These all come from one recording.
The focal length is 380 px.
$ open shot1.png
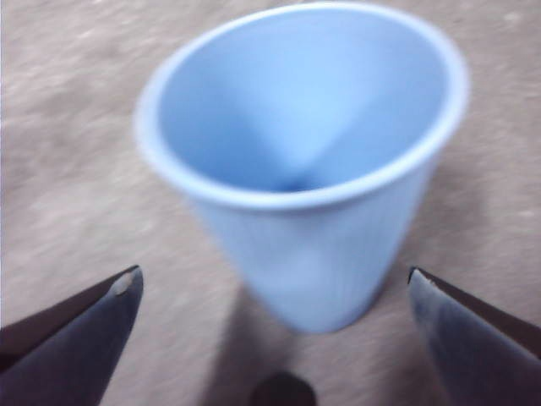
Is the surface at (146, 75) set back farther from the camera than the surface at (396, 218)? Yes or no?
Yes
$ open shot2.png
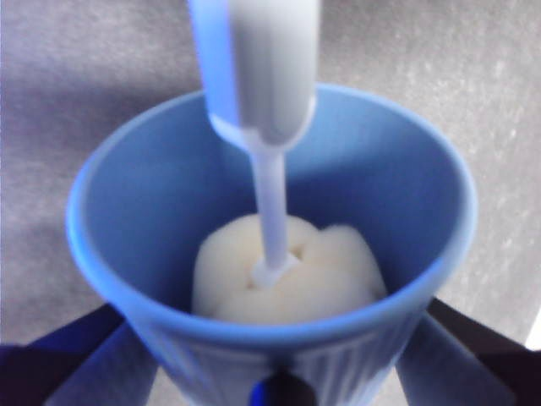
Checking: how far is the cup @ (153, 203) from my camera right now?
Roughly 3.8 in
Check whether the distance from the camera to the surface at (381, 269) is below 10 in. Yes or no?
Yes
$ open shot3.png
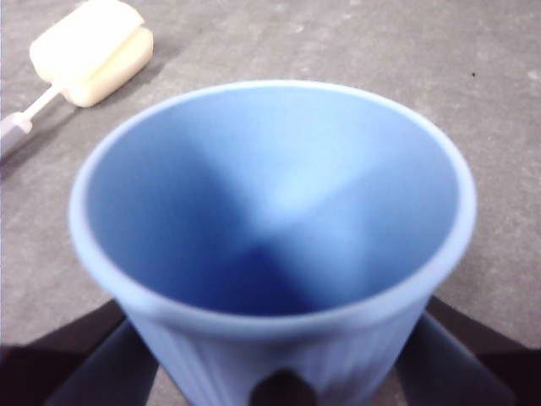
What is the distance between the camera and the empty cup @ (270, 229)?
Roughly 4.9 in
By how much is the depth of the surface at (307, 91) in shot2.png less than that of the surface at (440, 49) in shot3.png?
8.8 in
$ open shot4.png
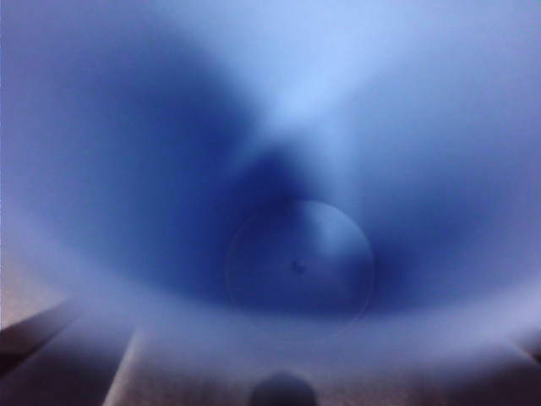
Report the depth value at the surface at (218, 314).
Roughly 4.8 in
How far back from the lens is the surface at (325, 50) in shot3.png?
Roughly 11.8 in
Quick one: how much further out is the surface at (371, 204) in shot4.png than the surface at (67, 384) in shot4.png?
Roughly 3.0 in
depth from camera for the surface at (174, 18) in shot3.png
Roughly 14.0 in
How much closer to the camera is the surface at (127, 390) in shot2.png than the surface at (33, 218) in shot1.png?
5.9 in
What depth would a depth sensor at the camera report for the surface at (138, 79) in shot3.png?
Roughly 11.8 in
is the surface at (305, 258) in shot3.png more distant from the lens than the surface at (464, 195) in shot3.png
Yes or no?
Yes
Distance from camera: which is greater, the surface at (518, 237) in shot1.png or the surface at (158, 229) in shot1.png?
The surface at (158, 229) in shot1.png
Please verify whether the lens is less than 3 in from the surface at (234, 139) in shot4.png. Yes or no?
No
